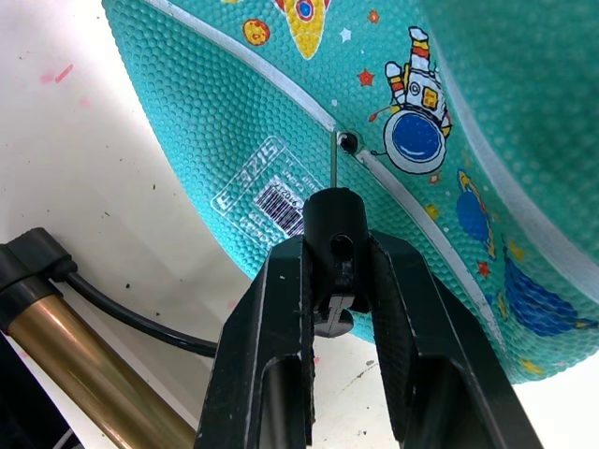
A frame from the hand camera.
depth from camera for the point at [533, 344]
0.080 meters, roughly.
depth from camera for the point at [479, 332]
0.066 meters, roughly.
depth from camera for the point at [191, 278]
0.210 meters, roughly.
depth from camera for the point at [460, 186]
0.097 meters, roughly.
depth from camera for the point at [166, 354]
0.212 meters, roughly.
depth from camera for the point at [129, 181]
0.216 meters, roughly.
